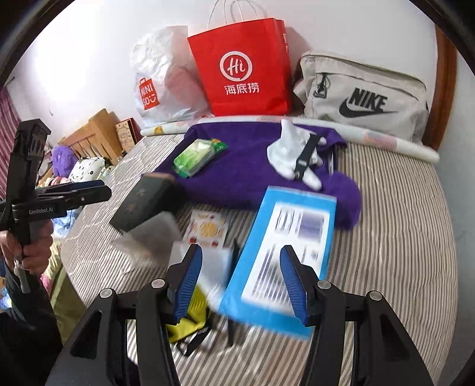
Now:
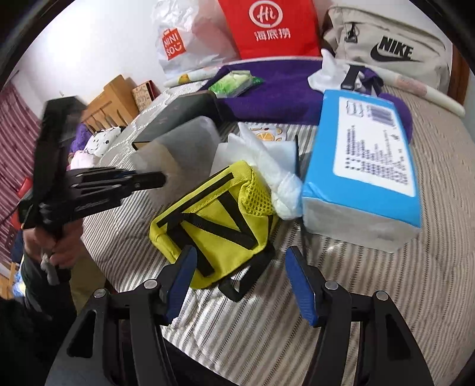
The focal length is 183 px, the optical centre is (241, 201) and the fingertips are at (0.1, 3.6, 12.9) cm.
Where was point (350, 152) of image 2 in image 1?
[260, 278]
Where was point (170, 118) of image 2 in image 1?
[138, 203]
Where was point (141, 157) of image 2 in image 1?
[118, 245]
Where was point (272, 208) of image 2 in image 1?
[206, 305]
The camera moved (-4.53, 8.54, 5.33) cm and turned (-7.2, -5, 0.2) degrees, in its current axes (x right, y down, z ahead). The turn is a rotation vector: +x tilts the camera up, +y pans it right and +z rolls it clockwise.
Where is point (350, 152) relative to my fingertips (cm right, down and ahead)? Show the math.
Same point in image 1: (260, 278)
Lens distortion: too large to triangulate
Estimated depth ≈ 11.1 cm
Right of the camera ≈ 7.8 cm
Down from the camera ≈ -3.5 cm
Offset = (right, down, depth) - fingertips = (7.8, -3.5, 11.1) - (0.1, 3.6, 12.9) = (7.7, -7.1, -1.8) cm
Would the fingertips close on that exact spot? no
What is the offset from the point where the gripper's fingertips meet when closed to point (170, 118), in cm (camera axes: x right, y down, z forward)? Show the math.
Same point in image 1: (138, 203)
Lens distortion: too large to triangulate
Estimated depth ≈ 21.0 cm
Right of the camera ≈ -9.3 cm
Down from the camera ≈ -11.0 cm
Offset = (right, down, depth) - fingertips = (-9.3, -11.0, 21.0) - (0.1, 3.6, 12.9) = (-9.4, -14.6, 8.1) cm
Would the fingertips close on that exact spot? no
